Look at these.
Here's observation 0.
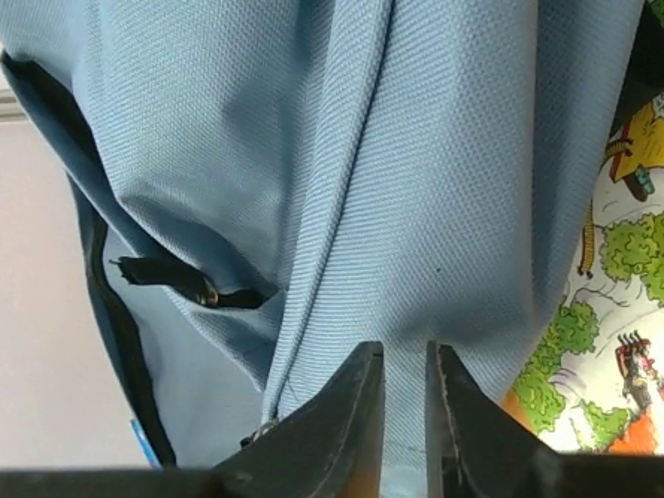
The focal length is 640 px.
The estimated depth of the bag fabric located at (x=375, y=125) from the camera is 125 mm.
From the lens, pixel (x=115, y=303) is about 380 mm away.
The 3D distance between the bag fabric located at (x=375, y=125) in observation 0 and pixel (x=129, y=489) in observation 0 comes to 100 mm.
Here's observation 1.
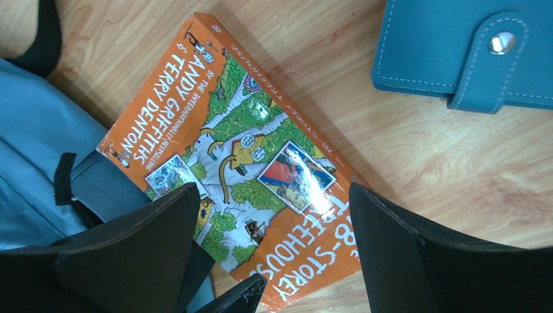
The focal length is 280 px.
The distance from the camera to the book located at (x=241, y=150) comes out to 187 mm.
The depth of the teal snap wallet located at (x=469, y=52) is 132 mm.
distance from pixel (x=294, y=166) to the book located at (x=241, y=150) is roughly 37 mm
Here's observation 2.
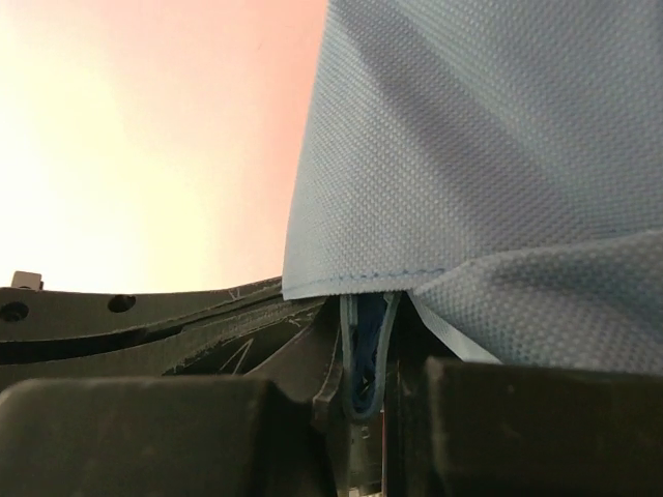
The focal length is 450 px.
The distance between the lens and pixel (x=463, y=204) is 109 mm.
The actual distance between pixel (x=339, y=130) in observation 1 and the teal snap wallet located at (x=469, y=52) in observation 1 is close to 80 mm.
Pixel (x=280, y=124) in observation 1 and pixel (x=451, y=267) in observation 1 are 124 mm apart.
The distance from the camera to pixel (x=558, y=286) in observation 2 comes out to 99 mm.
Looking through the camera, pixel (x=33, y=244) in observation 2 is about 706 mm away.
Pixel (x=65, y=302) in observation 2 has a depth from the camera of 166 mm.
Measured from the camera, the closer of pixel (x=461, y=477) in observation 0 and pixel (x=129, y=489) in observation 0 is pixel (x=129, y=489) in observation 0.
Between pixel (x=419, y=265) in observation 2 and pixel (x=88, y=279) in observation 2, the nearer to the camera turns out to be pixel (x=419, y=265) in observation 2.
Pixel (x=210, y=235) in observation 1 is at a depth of 223 mm.
